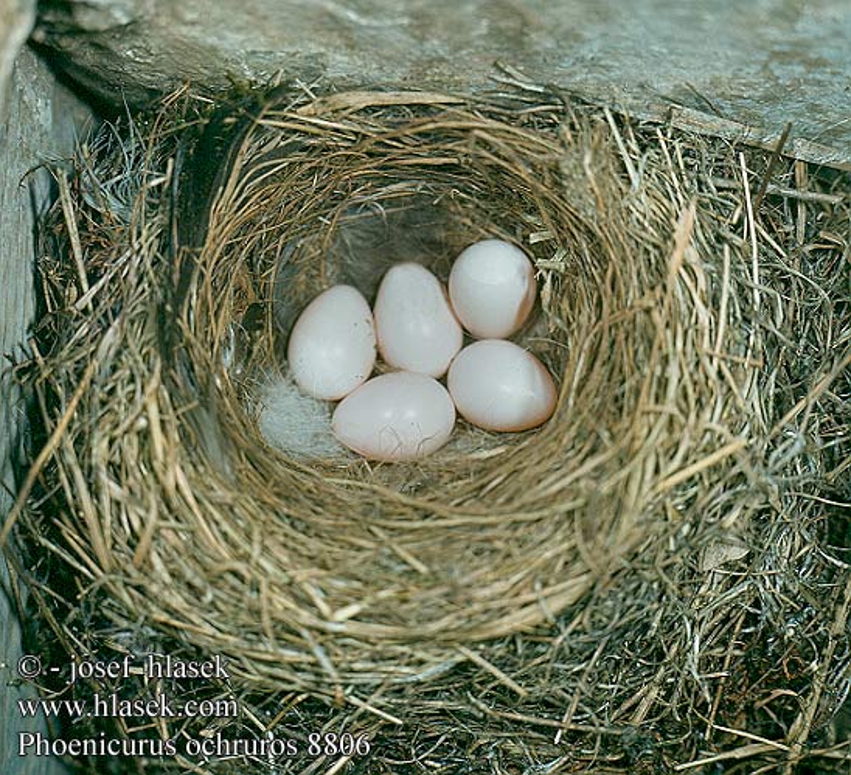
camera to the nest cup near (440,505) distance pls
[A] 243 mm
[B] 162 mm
[A] 243 mm
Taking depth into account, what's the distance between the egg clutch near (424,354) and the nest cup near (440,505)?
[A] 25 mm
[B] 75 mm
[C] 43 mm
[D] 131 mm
[C] 43 mm
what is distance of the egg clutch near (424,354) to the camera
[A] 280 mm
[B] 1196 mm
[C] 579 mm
[A] 280 mm
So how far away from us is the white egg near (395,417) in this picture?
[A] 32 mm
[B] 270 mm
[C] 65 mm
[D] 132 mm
[B] 270 mm
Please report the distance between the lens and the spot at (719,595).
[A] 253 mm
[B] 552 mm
[A] 253 mm
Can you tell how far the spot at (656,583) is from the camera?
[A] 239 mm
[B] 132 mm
[A] 239 mm
